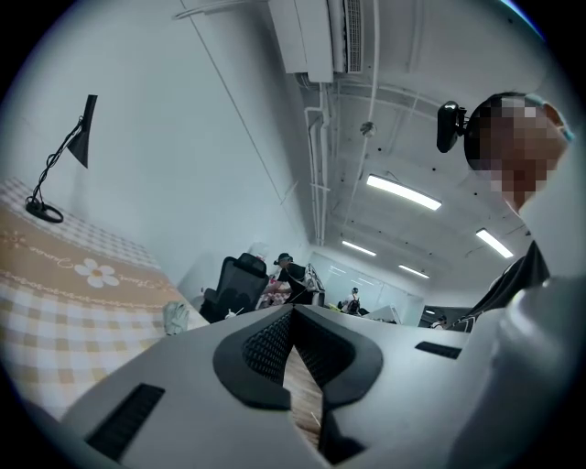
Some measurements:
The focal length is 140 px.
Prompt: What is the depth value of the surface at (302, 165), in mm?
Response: 2617

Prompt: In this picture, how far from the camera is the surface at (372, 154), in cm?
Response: 217.5

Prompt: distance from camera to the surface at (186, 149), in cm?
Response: 79.7

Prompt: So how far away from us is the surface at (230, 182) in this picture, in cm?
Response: 132.6

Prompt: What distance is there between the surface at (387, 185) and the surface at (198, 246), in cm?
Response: 253.1

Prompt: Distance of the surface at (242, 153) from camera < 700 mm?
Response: nope

